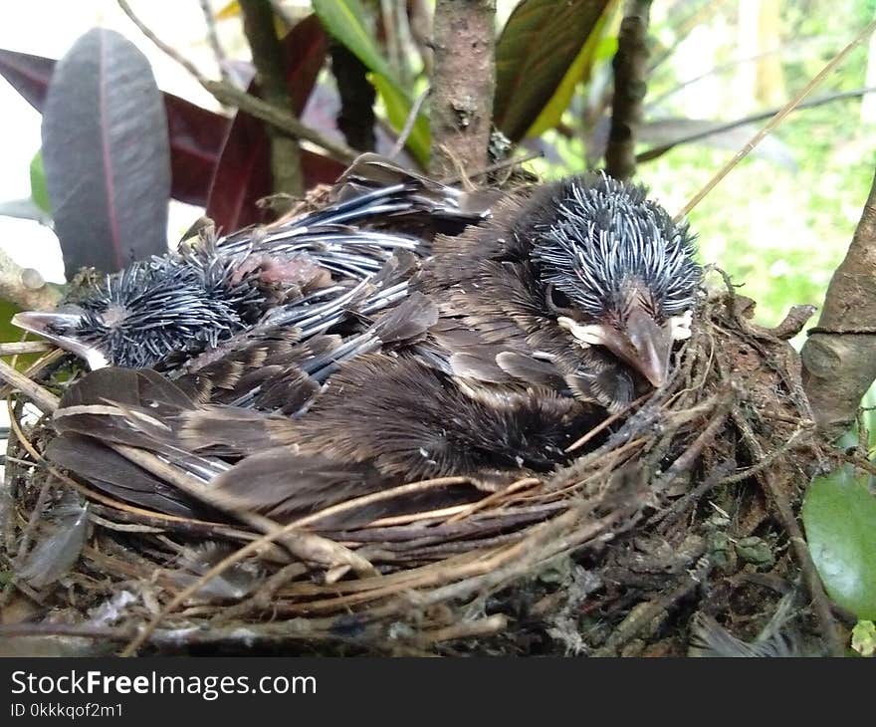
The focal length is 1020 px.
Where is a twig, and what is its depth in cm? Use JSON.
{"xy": [793, 539], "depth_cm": 13.5}
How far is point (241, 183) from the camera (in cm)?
20.8
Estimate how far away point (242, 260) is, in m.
0.18
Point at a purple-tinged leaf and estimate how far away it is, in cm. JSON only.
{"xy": [107, 153], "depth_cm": 18.9}
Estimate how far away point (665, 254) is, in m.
0.16
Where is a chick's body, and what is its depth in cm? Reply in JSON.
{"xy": [458, 359], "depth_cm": 15.1}
